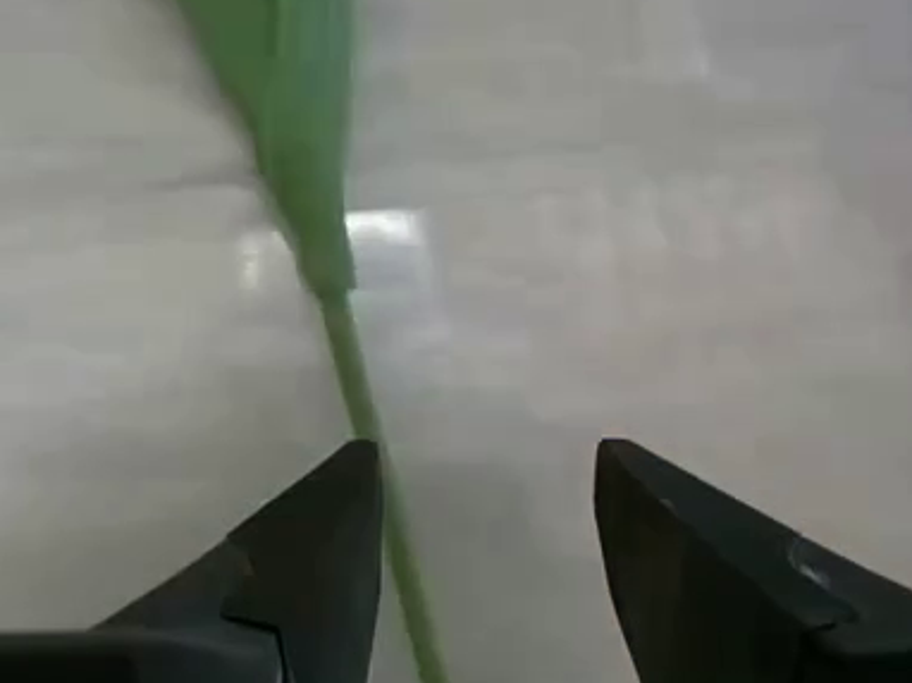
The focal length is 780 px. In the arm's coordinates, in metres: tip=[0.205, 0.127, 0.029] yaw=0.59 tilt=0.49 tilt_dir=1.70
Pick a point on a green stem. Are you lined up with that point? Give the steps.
Green stem: at (340, 321)
Going straight down, the gripper lands at: (425, 462)
Offset right in the image ≈ -0.017 m
Offset up in the image ≈ 0.027 m
Image right, in the arm's axes = (cos(yaw), sin(yaw)) = (cos(0.59), sin(0.59)) = (0.831, 0.556)
Image up, in the arm's axes = (-sin(yaw), cos(yaw)) = (-0.556, 0.831)
Move = offset right × image right + offset up × image up = -0.017 × (0.831, 0.556) + 0.027 × (-0.556, 0.831) = (-0.029, 0.013) m
New position = tip + move = (0.205, 0.127) + (-0.029, 0.013) = (0.176, 0.140) m
Length of the move = √((-0.029)² + 0.013²) = 0.032 m
Lined up (within 0.02 m)? 0.032 ≥ 0.02, so no
